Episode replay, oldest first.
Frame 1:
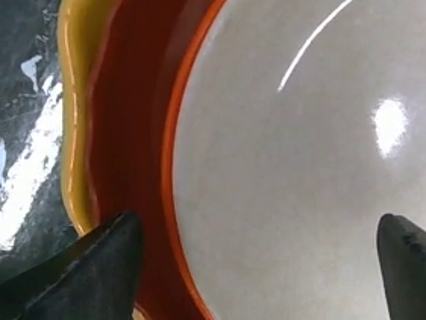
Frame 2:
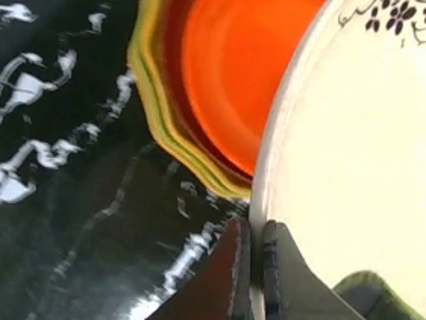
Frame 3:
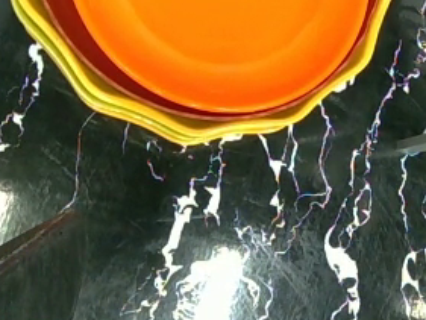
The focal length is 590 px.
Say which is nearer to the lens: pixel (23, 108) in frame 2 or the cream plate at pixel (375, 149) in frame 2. cream plate at pixel (375, 149) in frame 2
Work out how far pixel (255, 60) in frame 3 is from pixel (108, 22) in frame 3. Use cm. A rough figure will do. 7
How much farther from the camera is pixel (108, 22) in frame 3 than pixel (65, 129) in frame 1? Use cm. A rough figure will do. 12
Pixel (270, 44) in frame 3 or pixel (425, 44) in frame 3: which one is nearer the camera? pixel (270, 44) in frame 3
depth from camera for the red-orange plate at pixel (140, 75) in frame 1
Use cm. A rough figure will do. 14
